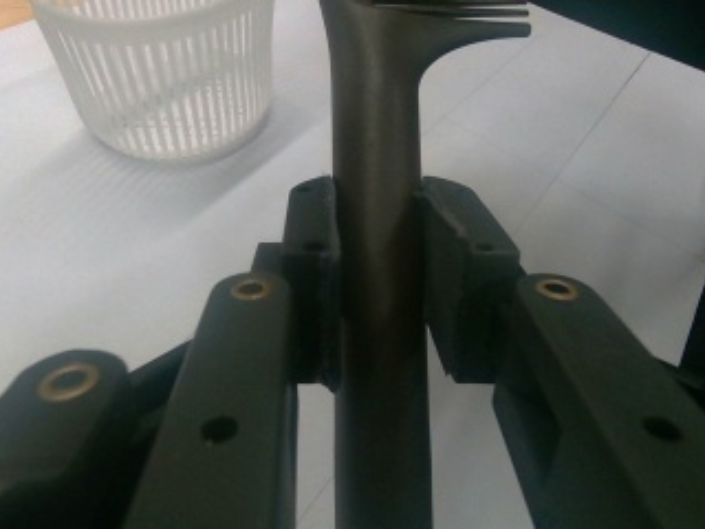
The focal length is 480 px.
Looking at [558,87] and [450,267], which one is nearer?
[450,267]

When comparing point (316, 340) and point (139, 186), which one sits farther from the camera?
point (139, 186)

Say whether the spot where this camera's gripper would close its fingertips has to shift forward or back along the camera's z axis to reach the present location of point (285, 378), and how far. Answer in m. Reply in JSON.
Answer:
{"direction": "back", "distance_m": 0.046}

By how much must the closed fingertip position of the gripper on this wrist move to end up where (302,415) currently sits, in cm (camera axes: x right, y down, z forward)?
(-2.5, 7.2, 10.5)

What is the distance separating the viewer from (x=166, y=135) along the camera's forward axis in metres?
0.273

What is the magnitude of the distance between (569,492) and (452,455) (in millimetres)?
161

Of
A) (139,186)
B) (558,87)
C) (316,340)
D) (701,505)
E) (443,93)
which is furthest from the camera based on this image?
(558,87)

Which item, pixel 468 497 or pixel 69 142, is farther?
pixel 69 142

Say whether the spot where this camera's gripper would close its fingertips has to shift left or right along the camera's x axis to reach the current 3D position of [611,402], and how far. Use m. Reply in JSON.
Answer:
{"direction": "right", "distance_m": 0.028}

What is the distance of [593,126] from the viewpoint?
37.7 cm

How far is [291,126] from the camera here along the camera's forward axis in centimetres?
33.2

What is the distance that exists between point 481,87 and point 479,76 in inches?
0.66

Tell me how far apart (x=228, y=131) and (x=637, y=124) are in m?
0.322

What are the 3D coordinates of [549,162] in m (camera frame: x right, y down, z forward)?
(0.141, -0.073, 0.344)

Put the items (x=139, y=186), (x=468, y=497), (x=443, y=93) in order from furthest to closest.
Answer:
(x=443, y=93) → (x=139, y=186) → (x=468, y=497)

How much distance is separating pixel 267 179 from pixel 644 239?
0.244 meters

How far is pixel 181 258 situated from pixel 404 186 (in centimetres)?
18.9

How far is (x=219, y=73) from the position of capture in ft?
0.859

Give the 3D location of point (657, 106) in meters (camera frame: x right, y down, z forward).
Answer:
(0.259, -0.134, 0.406)

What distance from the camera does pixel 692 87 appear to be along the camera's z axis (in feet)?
1.417

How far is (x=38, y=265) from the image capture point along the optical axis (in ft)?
0.791

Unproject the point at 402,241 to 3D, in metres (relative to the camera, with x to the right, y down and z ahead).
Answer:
(0.010, -0.005, 0.097)

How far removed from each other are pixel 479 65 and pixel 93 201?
323mm

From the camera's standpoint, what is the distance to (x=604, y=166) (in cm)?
34.9

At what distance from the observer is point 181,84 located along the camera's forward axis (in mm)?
250

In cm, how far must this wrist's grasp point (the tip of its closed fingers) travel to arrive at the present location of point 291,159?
21.8

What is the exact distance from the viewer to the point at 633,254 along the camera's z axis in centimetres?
29.9
